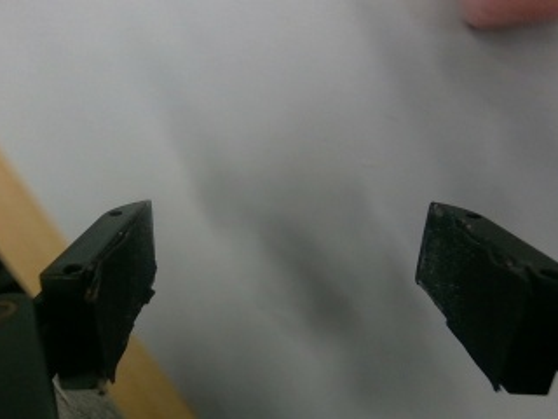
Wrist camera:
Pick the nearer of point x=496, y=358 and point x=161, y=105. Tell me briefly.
Point x=496, y=358, by the look of it.

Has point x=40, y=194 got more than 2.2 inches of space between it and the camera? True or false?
True.

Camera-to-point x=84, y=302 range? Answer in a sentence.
That's 2.4 inches.

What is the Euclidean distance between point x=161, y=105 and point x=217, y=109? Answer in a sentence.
It comes to 0.8 inches.

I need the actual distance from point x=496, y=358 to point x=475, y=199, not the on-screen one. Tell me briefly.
About 2.6 inches.

